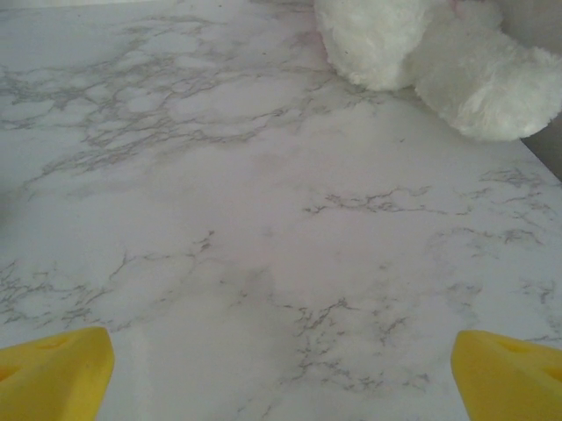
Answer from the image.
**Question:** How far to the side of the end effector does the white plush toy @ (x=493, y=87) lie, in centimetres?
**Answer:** Maybe 13.2 centimetres to the right.

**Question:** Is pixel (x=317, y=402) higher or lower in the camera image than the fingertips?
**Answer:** In the camera image, pixel (x=317, y=402) appears lower than the fingertips.

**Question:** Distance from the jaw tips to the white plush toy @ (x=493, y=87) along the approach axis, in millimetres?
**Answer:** I'd say 162 millimetres.

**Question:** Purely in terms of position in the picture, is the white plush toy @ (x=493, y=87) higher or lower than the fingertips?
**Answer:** The white plush toy @ (x=493, y=87) is higher in the picture.

